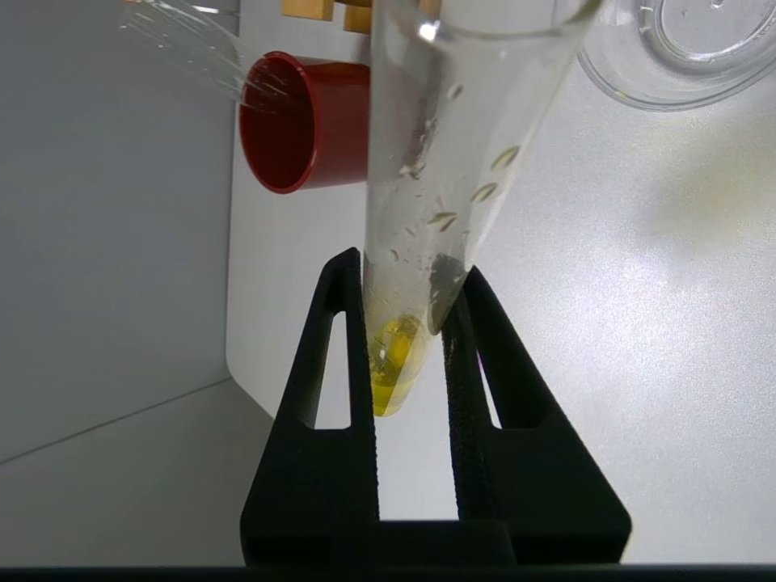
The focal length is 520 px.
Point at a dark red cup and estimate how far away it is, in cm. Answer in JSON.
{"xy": [292, 118], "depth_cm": 34.6}
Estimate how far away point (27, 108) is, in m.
0.389
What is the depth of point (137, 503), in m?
0.646
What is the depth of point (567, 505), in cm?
6.8
